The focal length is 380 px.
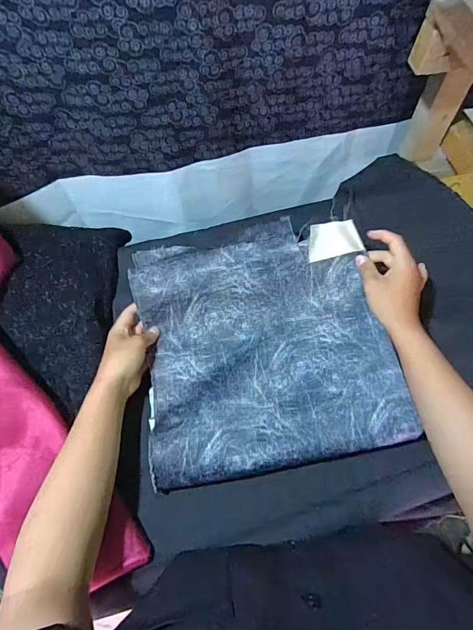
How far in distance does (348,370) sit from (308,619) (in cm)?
28.5

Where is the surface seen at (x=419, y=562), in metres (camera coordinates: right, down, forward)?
(0.139, 0.188, 0.289)

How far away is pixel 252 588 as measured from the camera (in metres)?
0.252

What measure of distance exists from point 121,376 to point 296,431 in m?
0.215

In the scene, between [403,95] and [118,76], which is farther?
[403,95]

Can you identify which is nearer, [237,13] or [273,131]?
[237,13]

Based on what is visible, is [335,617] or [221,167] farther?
[221,167]

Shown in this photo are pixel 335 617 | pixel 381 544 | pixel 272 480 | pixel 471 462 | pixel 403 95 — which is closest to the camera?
pixel 335 617

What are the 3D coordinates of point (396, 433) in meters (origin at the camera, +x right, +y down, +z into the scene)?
(0.185, 0.137, 0.439)

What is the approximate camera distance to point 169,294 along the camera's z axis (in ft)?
1.701

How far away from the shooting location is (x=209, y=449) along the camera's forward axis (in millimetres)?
434

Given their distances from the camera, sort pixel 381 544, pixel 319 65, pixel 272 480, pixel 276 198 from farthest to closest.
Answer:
pixel 276 198
pixel 319 65
pixel 272 480
pixel 381 544

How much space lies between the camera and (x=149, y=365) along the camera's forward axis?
50.1 centimetres

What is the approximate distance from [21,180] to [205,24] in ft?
1.355

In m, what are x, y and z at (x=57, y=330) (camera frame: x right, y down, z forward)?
(-0.238, 0.021, 0.507)

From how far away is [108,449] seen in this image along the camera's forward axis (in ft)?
1.370

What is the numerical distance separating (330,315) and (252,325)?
104mm

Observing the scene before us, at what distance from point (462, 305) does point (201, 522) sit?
0.473m

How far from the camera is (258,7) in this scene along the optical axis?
52.0cm

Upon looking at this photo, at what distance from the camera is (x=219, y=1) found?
1.643 ft

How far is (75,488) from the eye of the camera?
1.244 ft

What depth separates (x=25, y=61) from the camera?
0.530m

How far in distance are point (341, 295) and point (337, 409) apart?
0.491 feet
